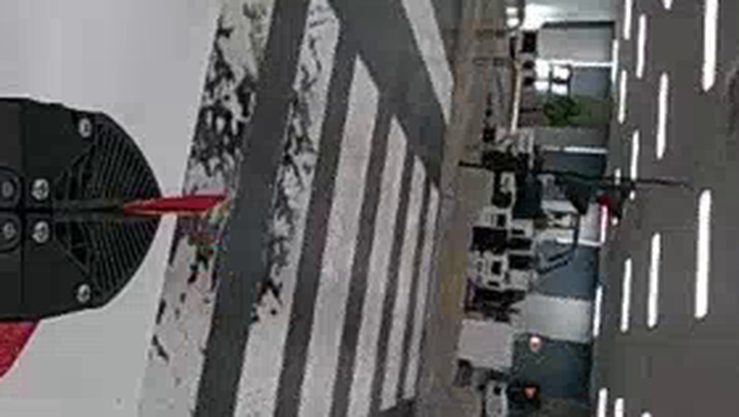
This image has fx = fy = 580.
(1) Tell me the distance from the viewpoint to point (655,230). In centimeters, please.
Solution: 830 cm.
(2) Figure out whether point (436,175) or point (302,62) is nearer the camera.
Solution: Point (302,62).
(3) What's the z-distance of point (642,310) from the camera? In centimeters, please.
Solution: 857 cm.
(4) What's the camera depth reading for point (133,333)? In centimeters, please.
Solution: 56 cm.
(5) Point (455,310) is how far from the camera? In centimeters, please.
Solution: 737 cm.
